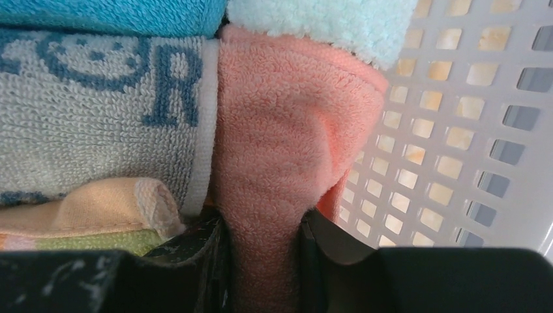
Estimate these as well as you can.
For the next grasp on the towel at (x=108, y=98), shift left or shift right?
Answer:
My answer: left.
